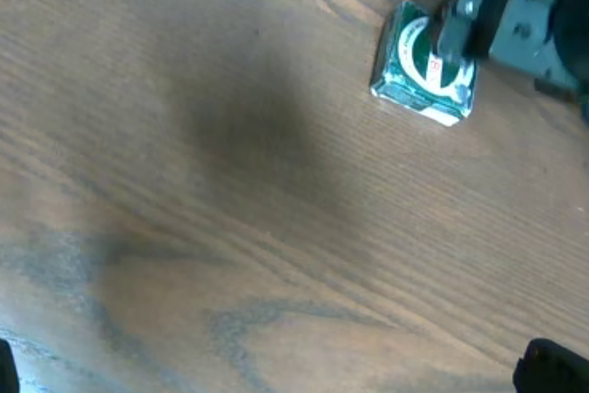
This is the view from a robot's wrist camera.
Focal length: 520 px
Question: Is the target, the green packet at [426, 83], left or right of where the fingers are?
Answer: Right, no doubt.

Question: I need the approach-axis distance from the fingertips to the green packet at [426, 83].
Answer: It's 0.25 m.

